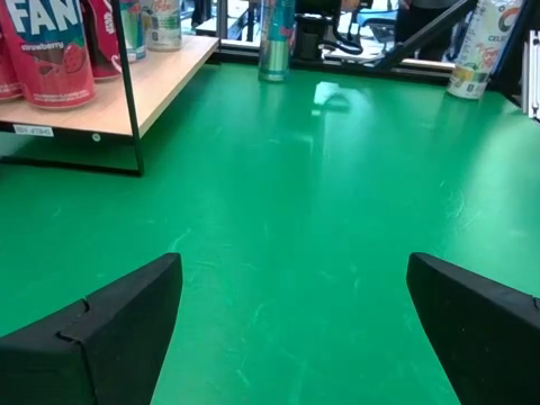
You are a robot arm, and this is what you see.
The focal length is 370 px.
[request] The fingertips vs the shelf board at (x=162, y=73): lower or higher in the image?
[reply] lower
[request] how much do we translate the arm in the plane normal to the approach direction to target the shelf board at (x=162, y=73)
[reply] 0.143 meters to the left / 0.056 meters up
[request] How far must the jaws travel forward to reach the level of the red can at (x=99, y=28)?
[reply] 0.351 meters
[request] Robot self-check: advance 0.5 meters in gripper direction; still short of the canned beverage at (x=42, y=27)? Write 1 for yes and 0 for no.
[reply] 0
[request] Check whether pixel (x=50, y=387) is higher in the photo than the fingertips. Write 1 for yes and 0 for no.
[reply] 0
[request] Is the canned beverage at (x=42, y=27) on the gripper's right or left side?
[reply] left
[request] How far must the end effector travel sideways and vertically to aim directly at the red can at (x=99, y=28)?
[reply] 0.194 meters to the left / 0.104 meters up
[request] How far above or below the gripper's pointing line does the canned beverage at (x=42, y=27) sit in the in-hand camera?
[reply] 0.093 meters up
